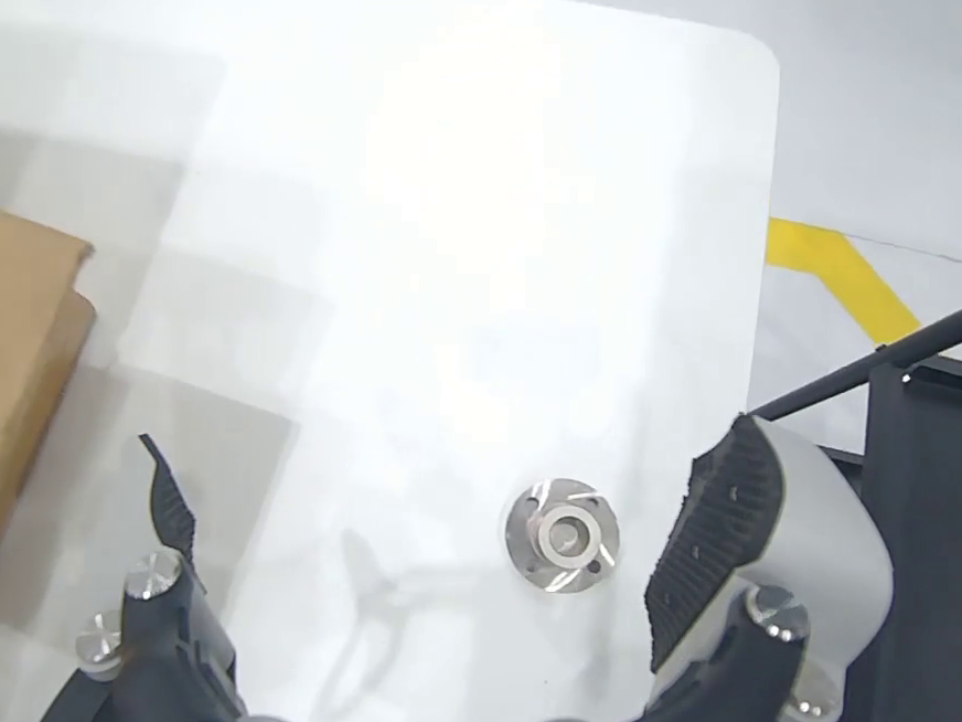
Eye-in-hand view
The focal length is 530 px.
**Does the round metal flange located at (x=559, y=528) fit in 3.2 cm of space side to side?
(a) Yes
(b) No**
(b)

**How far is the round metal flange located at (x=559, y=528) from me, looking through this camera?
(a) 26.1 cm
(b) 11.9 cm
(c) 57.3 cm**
(a)

